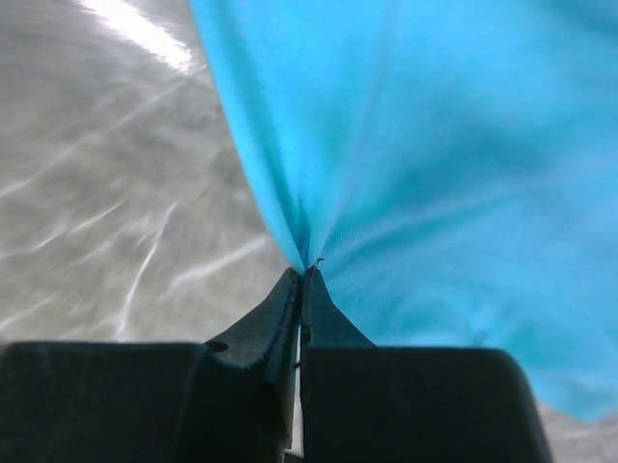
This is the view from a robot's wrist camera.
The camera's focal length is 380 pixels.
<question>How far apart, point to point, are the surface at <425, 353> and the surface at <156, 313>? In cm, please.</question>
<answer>20.8</answer>
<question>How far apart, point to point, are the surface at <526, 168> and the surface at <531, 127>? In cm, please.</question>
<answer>1.8</answer>
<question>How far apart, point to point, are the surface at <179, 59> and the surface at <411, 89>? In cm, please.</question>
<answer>9.2</answer>
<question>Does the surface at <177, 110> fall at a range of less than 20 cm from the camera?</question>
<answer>yes</answer>
